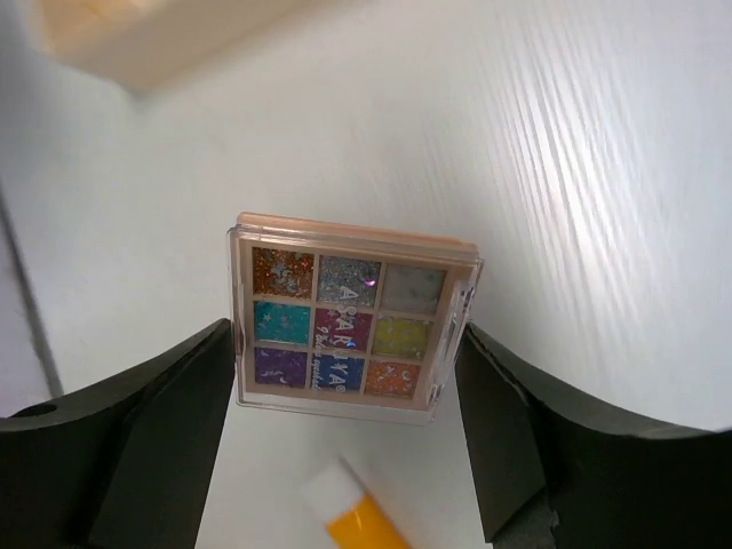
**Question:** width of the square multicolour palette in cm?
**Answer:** 7.0 cm

